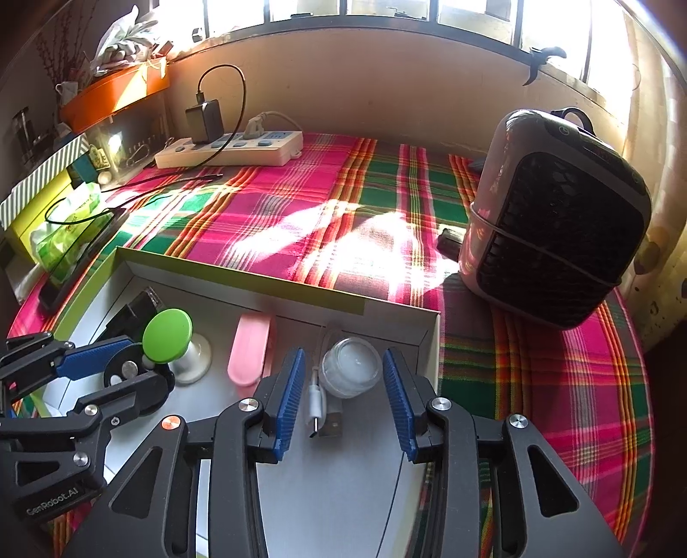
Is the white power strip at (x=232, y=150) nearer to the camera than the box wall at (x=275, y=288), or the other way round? the box wall
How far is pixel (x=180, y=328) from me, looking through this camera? 4.6in
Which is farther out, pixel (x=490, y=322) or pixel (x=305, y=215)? pixel (x=305, y=215)
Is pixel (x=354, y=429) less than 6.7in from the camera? yep
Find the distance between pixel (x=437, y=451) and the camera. 2.5in
